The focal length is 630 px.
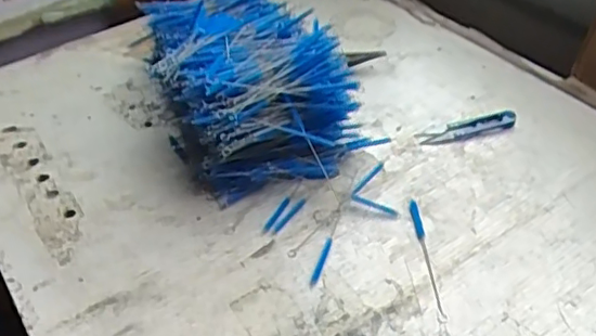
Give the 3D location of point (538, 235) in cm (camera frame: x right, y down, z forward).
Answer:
(20.8, 5.9, 54.9)

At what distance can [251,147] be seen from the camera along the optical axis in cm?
57.8

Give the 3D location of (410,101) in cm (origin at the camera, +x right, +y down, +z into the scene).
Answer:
(12.6, -7.5, 71.4)

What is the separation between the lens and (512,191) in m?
0.594

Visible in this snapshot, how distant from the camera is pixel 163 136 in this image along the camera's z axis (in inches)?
26.39

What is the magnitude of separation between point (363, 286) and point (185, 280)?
0.486 ft

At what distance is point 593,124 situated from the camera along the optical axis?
65.4cm

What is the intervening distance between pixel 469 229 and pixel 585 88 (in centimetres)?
25.8

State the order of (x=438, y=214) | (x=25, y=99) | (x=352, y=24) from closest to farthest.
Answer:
(x=438, y=214)
(x=25, y=99)
(x=352, y=24)

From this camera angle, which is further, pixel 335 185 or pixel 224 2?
pixel 224 2

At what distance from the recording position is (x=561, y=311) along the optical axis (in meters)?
0.488

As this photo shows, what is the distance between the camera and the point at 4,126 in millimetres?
709

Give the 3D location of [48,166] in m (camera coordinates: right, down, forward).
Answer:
(-0.257, -0.002, 0.651)

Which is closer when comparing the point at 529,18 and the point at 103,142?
the point at 103,142

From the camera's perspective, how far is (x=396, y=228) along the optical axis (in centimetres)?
56.2

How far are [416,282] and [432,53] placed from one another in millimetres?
357

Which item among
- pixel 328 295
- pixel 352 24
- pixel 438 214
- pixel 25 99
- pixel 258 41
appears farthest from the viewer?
pixel 352 24

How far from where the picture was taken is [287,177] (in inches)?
23.76

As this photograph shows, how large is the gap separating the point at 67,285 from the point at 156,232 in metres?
0.087

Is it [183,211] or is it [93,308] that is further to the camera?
[183,211]

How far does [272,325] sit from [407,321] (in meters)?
0.105

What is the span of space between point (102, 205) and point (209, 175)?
0.108 meters

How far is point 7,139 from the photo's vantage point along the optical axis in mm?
694
